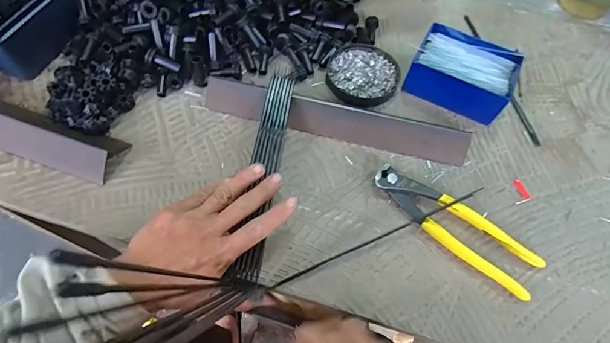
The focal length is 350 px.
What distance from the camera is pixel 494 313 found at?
29.9cm

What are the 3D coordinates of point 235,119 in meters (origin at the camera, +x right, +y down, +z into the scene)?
(-0.076, -0.057, 0.383)

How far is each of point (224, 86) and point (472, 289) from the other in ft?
1.03

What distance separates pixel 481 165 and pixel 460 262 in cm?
11.4

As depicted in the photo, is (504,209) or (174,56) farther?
(174,56)

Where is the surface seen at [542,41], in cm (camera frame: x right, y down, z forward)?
(32.7, -17.8, 48.1)

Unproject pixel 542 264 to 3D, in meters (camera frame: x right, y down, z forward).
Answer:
(0.215, 0.084, 0.315)

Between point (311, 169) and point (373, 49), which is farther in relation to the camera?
point (373, 49)

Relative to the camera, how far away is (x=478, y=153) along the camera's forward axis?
0.38 m

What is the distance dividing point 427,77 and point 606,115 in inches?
9.13

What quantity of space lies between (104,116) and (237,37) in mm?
170

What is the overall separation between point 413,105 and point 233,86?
0.21m

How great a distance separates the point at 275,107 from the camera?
362 millimetres

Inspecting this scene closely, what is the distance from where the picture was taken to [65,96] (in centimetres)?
36.3

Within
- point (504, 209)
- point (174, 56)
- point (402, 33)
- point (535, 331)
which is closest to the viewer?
point (535, 331)

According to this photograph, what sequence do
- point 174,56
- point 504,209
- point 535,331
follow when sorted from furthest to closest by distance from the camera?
point 174,56 → point 504,209 → point 535,331

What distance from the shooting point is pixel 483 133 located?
393mm

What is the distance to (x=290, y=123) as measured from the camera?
381 mm

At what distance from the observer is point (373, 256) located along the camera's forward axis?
1.041 ft

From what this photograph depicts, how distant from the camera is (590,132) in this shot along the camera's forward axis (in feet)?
1.33

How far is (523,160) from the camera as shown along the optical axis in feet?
1.25

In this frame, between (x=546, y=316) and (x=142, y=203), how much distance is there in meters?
0.37

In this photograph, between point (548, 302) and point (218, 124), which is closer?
point (548, 302)
